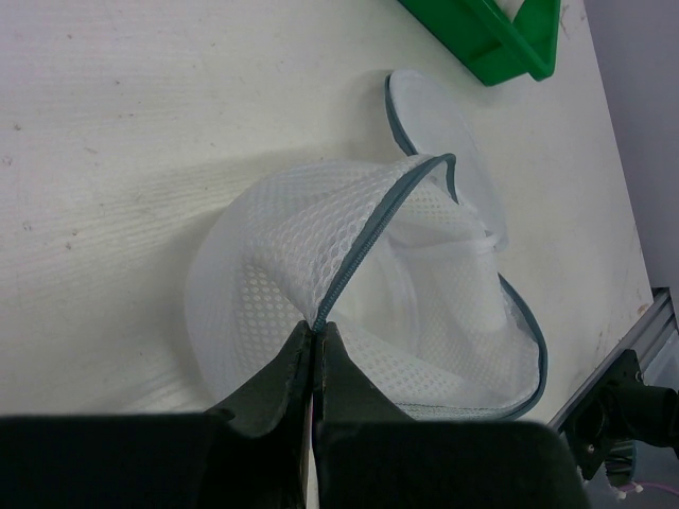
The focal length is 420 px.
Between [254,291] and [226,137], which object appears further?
[226,137]

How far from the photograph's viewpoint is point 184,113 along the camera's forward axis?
23.5 cm

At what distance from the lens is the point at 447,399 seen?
0.179 meters

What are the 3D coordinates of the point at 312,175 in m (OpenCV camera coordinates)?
(-0.015, -0.037, 0.184)

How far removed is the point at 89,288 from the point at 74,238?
1.00 inches

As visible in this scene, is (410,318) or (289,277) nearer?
(289,277)

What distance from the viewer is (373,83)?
0.329 metres

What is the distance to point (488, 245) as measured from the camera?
244mm

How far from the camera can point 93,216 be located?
0.203 meters

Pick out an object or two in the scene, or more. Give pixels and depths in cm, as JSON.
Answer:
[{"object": "bag", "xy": [350, 265], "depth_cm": 13.8}]

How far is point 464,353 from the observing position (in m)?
0.245

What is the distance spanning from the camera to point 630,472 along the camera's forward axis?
0.503 meters

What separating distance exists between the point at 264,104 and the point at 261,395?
8.92 inches

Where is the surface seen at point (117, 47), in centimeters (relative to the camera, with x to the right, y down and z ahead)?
(-12.2, -11.2, 21.7)

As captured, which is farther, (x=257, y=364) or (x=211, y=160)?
(x=211, y=160)

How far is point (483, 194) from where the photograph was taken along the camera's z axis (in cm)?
39.7

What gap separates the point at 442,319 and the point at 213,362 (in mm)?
141

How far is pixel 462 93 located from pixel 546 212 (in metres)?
0.177
